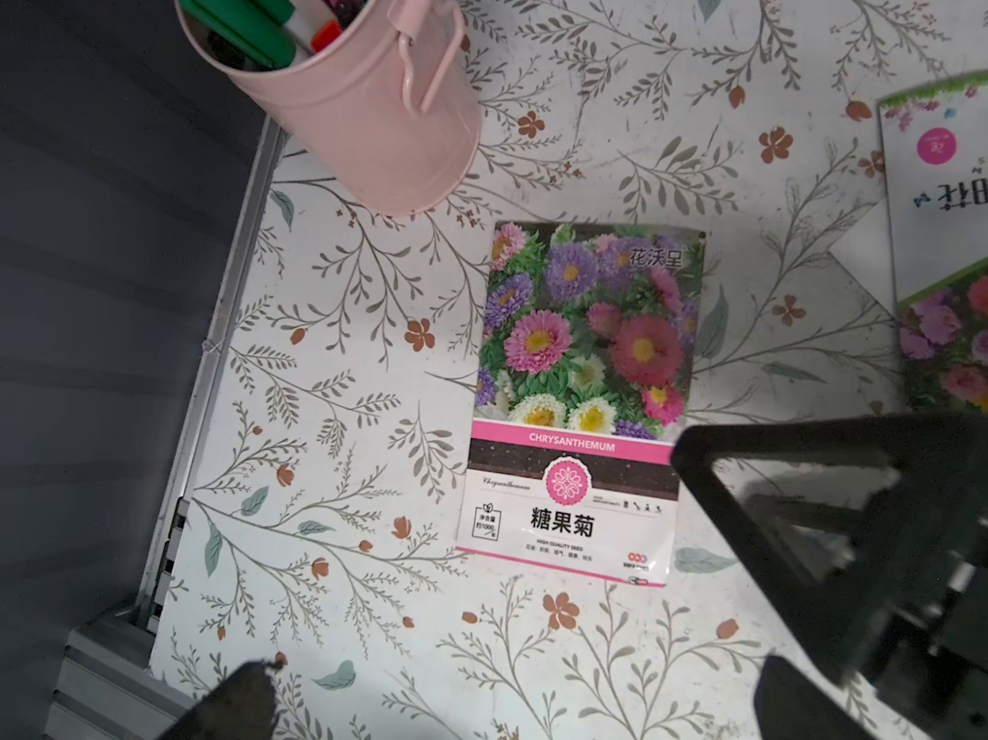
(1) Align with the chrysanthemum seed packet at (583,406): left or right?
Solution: Right.
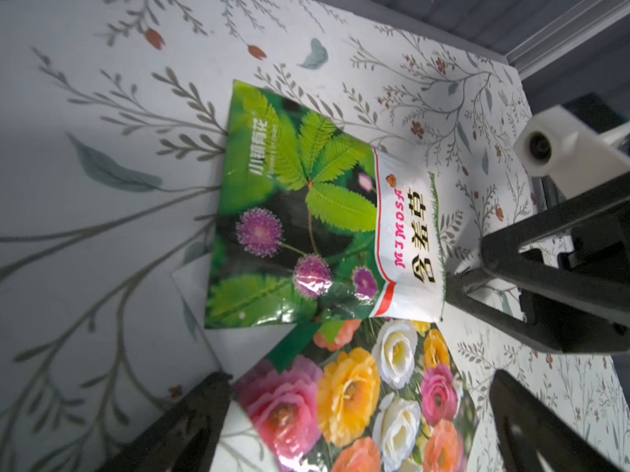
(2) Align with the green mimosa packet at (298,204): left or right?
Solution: Left.
